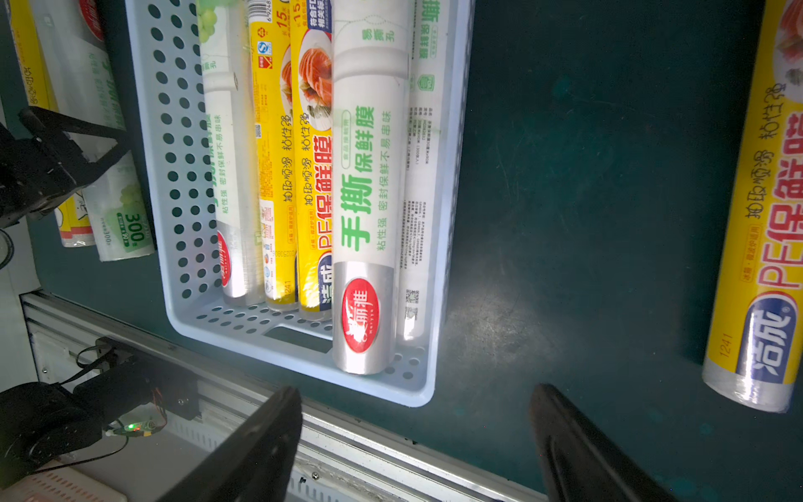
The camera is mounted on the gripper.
Question: how far do my fingers have to go to hit the light blue basket located at (173, 129), each way
Options: right 21 centimeters, then down 6 centimeters, then forward 19 centimeters | left 21 centimeters, then down 6 centimeters, then forward 19 centimeters | left 21 centimeters, then up 6 centimeters, then forward 19 centimeters | right 21 centimeters, then up 6 centimeters, then forward 19 centimeters
Answer: left 21 centimeters, then up 6 centimeters, then forward 19 centimeters

